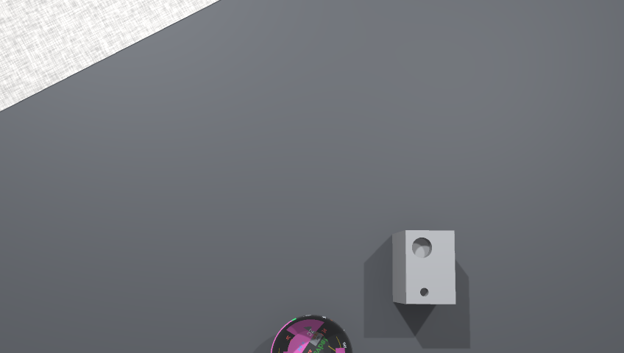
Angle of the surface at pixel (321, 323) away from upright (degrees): 29
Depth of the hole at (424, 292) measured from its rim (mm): 11
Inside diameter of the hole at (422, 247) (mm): 22
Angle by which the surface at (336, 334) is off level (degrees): 61
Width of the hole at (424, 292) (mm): 9
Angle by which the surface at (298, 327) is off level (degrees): 55
